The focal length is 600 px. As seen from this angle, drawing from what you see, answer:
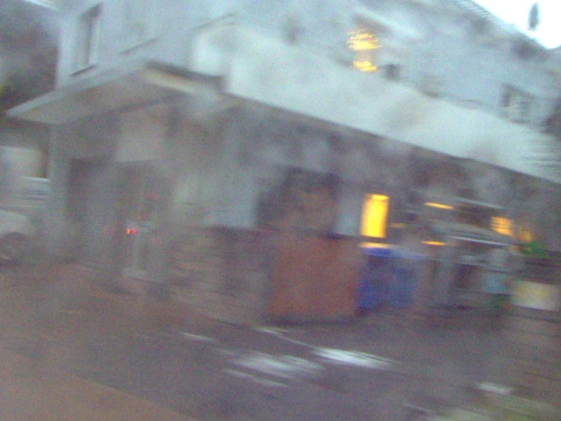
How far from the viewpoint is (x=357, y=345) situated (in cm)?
814

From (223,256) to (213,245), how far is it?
0.84ft

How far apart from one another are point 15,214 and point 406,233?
8157mm

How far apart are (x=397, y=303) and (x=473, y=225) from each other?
11.3 ft

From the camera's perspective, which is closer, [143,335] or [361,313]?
[143,335]

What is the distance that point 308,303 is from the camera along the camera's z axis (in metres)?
9.59

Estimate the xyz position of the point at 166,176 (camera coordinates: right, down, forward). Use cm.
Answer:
(-184, -53, 1020)

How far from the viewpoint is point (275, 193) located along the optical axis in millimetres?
11398

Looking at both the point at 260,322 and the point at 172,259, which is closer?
the point at 260,322

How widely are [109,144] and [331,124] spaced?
4602mm

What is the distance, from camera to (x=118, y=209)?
11772mm

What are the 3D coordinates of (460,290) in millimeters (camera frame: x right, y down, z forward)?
(3874, 1644, 12572)

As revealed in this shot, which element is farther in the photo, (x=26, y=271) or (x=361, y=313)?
(x=26, y=271)

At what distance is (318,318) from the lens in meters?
9.68

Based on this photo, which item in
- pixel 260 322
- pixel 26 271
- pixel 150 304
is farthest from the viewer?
pixel 26 271

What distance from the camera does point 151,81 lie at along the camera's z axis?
8.71 metres

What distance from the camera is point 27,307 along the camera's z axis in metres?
8.62

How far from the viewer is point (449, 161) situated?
12.5m

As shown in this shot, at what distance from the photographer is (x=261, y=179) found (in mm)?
11184

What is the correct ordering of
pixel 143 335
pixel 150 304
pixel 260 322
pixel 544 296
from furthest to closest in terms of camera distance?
1. pixel 150 304
2. pixel 260 322
3. pixel 143 335
4. pixel 544 296

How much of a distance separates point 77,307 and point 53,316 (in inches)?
30.5

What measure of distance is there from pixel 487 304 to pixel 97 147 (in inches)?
356

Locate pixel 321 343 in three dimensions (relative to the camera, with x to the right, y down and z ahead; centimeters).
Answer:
(55, 173, 806)
